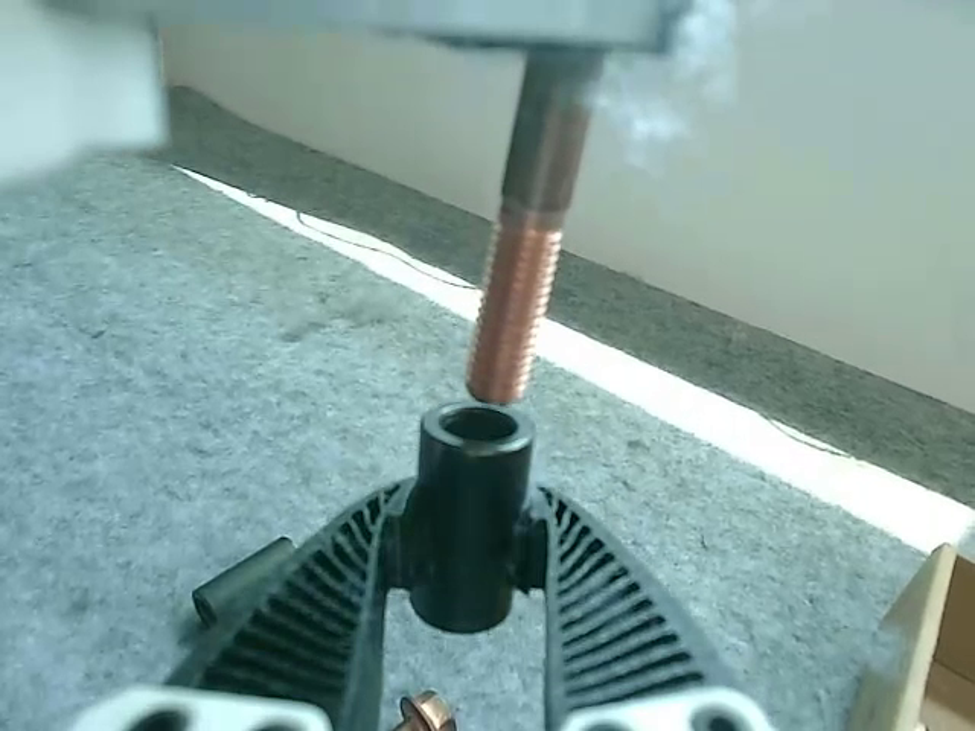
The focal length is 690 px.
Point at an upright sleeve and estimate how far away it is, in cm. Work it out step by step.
Location: (474, 520)
Edge pixels: (402, 510), (523, 525)
Size in pixels = sqrt((523 - 402)^2 + (525 - 510)^2) = 122 px
True size: about 1.9 cm
Depth = focal length * true size / size in pixels = 690 * 1.9 / 122 = 10.7 cm
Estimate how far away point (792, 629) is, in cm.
26.7
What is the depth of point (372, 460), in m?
0.306
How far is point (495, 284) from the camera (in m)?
0.095
